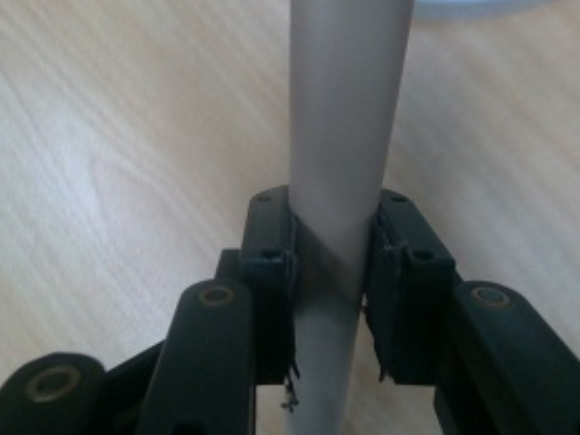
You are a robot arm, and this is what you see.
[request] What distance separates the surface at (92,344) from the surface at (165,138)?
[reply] 7.3 cm
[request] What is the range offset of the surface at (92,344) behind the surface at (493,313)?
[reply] 8.2 cm
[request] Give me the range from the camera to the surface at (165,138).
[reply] 15.3 cm
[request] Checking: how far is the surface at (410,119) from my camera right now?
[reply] 15.4 cm
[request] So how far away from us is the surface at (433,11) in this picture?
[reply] 15.1 cm
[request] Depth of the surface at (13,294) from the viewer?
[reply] 15.1 cm
